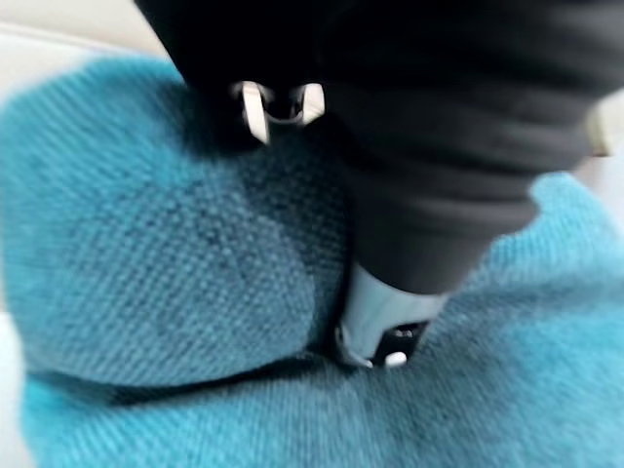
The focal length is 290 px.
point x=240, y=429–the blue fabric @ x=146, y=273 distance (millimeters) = 48
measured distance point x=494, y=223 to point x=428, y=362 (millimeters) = 56
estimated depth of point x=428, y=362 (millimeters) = 96
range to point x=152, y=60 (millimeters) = 70
